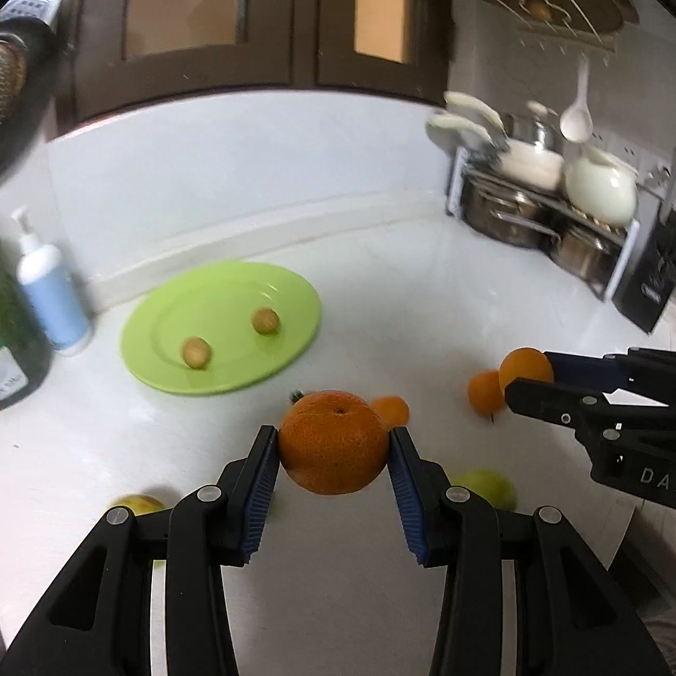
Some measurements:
Prompt: Width of the rough-skinned orange please.
Response: 1.5 in

Prompt: Farther one, the green plate or the rough-skinned orange?
Response: the green plate

Prompt: how far is the rough-skinned orange at (334,441) from the green plate at (222,327) in real life
Response: 10.2 in

